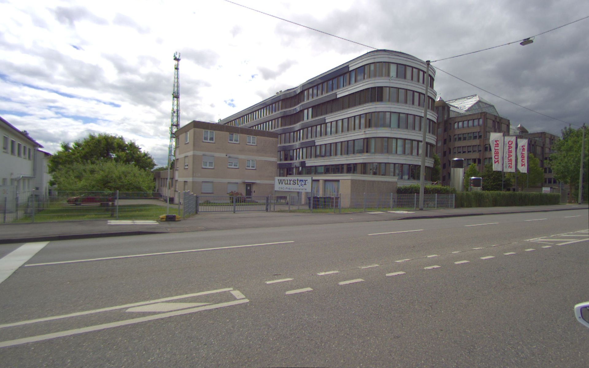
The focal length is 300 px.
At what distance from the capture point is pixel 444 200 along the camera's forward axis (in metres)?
24.9

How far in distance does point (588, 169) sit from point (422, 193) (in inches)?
1360

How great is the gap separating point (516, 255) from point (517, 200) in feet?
105

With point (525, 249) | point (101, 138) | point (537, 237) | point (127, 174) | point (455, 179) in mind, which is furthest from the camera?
point (455, 179)

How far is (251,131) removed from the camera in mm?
38329

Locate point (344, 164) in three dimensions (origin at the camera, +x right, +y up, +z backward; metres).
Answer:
(7.43, 3.24, -47.07)

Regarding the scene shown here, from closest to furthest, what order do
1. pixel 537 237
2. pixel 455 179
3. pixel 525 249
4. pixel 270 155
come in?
pixel 525 249
pixel 537 237
pixel 455 179
pixel 270 155

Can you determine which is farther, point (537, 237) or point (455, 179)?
point (455, 179)

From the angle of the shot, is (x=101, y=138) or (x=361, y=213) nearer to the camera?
(x=361, y=213)

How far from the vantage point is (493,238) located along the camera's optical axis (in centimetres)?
920

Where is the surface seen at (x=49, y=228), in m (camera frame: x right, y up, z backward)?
(-7.47, -1.23, -9.13)

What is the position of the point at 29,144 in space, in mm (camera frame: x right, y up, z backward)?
(-32742, 4862, -37040)

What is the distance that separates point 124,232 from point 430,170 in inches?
2277

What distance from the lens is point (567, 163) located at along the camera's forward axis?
42.5 metres

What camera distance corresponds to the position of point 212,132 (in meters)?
35.5

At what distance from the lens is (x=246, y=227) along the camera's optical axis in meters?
11.0

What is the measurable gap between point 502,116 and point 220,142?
73.5 metres

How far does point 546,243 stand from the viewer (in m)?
8.32

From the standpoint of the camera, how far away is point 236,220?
12.8m

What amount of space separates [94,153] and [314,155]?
34970mm

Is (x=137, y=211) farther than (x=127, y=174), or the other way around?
(x=137, y=211)

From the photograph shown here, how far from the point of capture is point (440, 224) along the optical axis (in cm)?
1280

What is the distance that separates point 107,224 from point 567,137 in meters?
65.5
